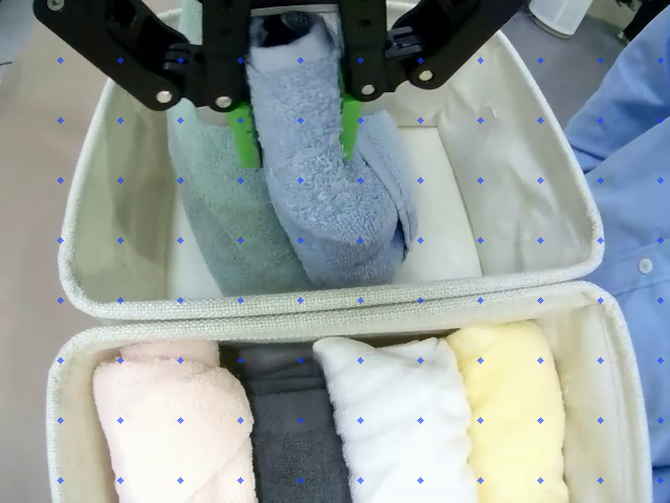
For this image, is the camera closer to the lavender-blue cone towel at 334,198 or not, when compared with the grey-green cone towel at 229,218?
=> Yes.
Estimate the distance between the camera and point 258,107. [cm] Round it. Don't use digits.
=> Ten centimetres.
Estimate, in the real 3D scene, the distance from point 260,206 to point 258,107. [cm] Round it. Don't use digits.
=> Eleven centimetres.
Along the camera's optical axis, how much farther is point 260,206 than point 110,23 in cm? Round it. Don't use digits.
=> Fourteen centimetres.
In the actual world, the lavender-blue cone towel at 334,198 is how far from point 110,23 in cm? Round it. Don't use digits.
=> Ten centimetres.
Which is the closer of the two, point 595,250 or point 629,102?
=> Point 595,250.
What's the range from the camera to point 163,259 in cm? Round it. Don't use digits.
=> Twenty-seven centimetres.
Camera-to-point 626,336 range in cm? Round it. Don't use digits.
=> Fifteen centimetres.
